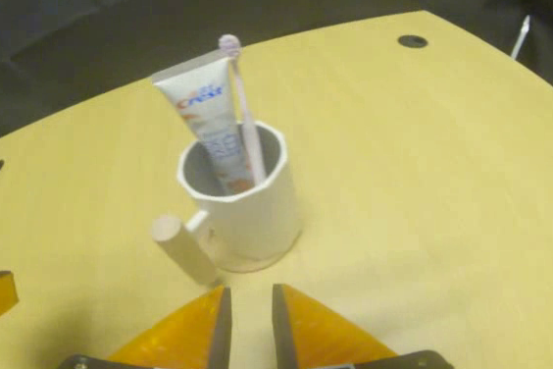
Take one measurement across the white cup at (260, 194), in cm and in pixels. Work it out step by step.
Actual size ≈ 6.7 cm
Edges: (199, 206), (294, 188)
Apparent size = sqrt((294 - 199)^2 + (206 - 188)^2) = 97 px
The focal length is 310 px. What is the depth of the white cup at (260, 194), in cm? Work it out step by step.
Depth = focal length * actual size / apparent size = 310 * 6.7 / 97 = 21.4 cm
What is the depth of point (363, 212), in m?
0.29
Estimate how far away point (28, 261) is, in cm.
33.3
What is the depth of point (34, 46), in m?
0.48
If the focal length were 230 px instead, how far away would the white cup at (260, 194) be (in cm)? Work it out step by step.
Depth = focal length * actual size / apparent size = 230 * 6.7 / 97 = 15.9 cm
